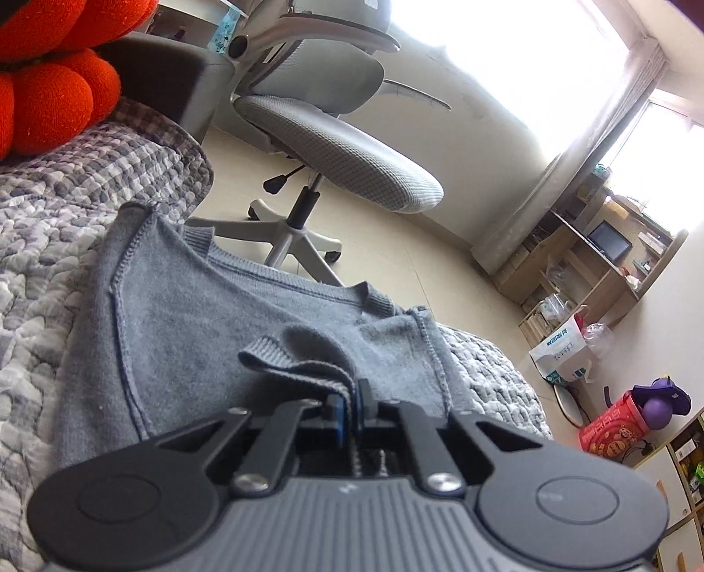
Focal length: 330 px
the point at <67, 265> camera range - 5.7 inches
the point at <90, 442> camera distance - 3.8 inches
the point at <140, 70> depth from viewpoint - 12.7 inches
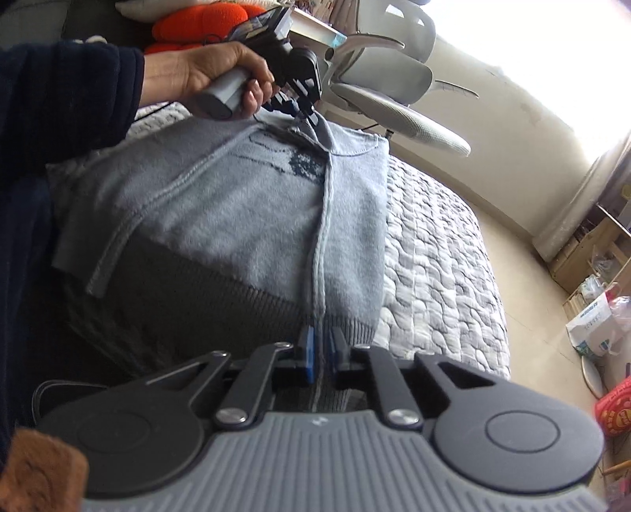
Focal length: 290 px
the point at <464, 51> camera range - 62.0 inches
the point at <277, 193> camera distance - 9.8 inches
the point at <424, 163> depth from viewpoint - 84.0 inches
